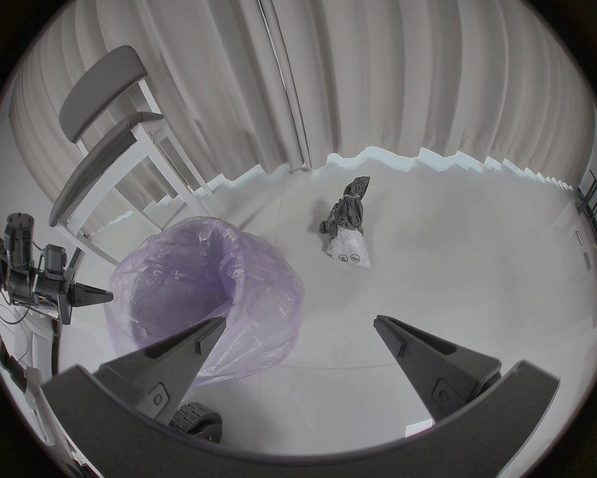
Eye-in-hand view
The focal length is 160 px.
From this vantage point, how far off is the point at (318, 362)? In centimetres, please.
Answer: 28.2
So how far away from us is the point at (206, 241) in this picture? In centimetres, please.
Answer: 23.0
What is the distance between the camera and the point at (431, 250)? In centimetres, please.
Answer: 35.5
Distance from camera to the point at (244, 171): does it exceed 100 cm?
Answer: No.
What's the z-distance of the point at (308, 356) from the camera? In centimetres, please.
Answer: 29.4
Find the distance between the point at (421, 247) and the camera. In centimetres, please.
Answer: 36.7
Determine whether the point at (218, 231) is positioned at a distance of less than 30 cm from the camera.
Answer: Yes.
